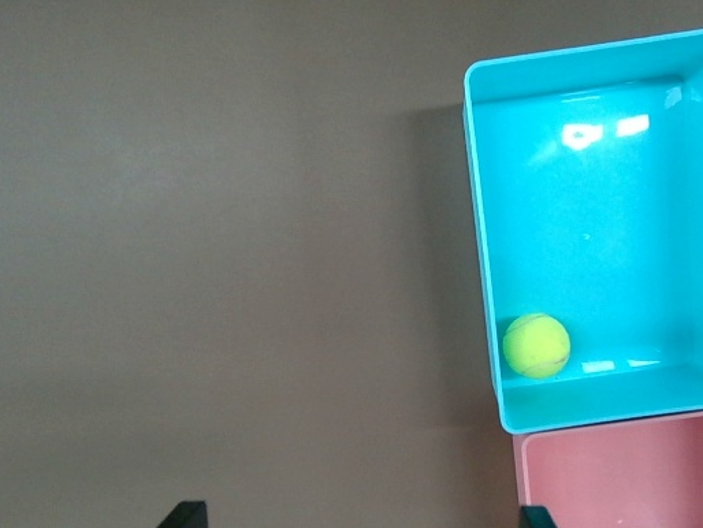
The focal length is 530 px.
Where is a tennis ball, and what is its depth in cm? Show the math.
Position in the image: (536, 345)
Endpoints: (505, 335), (569, 356)
Span in the image = √((569 − 505)² + (356 − 335)²) = 67 px
Physical span ≈ 6.4 cm
Depth = focal length × physical span / span in the image = 530 × 6.4 / 67 = 50.6 cm
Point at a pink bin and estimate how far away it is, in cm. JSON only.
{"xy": [646, 515], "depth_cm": 60.8}
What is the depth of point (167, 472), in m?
0.594
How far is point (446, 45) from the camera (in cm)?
51.5
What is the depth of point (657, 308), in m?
0.564
